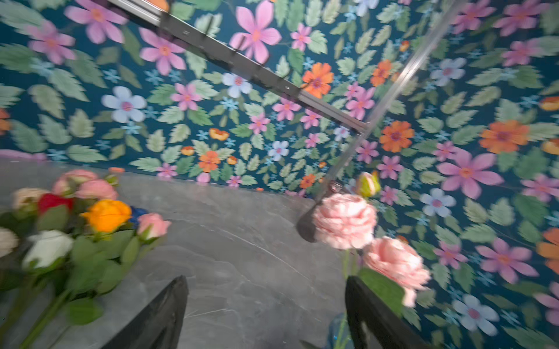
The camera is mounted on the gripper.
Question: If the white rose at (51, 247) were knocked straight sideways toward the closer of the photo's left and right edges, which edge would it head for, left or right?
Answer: Left

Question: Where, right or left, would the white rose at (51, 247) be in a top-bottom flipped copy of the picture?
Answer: Left

